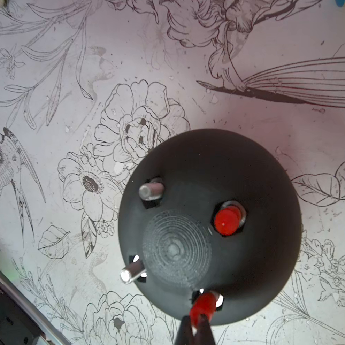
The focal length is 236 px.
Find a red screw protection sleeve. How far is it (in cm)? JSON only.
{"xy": [228, 219], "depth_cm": 9.4}
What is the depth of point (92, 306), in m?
0.284
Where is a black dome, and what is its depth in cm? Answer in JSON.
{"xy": [255, 179], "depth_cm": 11.5}
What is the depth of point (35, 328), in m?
0.315
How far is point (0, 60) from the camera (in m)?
0.294
